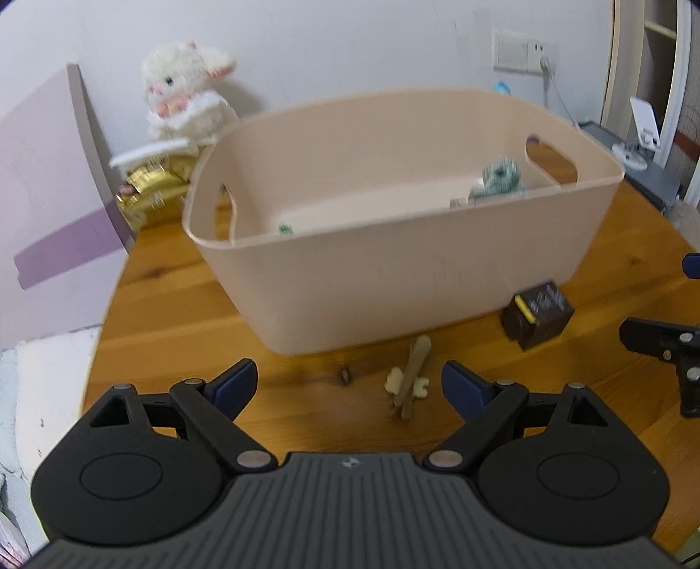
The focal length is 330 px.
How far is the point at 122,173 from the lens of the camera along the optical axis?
51.2 centimetres

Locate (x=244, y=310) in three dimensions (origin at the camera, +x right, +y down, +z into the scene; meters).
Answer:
(-0.062, 0.015, 0.184)

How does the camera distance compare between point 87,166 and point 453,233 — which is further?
point 87,166

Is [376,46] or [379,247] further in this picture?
[376,46]

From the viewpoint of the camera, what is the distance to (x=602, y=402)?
0.071 m

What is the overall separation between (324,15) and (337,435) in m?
0.587

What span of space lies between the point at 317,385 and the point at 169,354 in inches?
5.30

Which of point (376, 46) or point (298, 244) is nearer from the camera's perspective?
point (298, 244)

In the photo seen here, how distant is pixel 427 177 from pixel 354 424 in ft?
0.887

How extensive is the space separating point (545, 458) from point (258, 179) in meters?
0.314

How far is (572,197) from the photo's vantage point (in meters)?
0.145

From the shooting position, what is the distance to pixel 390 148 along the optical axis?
31.6 cm

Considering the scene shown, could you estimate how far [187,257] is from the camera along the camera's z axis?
0.327 metres

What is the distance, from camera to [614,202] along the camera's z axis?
0.323 m

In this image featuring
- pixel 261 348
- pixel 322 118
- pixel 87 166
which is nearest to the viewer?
pixel 261 348

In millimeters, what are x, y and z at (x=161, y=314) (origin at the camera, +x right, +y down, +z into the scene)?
(-182, 29, 276)

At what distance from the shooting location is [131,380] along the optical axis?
22.8 cm

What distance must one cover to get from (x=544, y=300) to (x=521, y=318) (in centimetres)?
2.3

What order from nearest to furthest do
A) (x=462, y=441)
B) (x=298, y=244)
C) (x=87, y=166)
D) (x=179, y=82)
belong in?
1. (x=462, y=441)
2. (x=298, y=244)
3. (x=179, y=82)
4. (x=87, y=166)

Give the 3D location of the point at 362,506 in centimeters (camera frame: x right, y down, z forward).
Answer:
(0.2, 3.8, 4.7)

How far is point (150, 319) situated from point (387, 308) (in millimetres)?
232

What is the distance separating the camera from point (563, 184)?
13.89 inches

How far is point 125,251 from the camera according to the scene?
0.515m
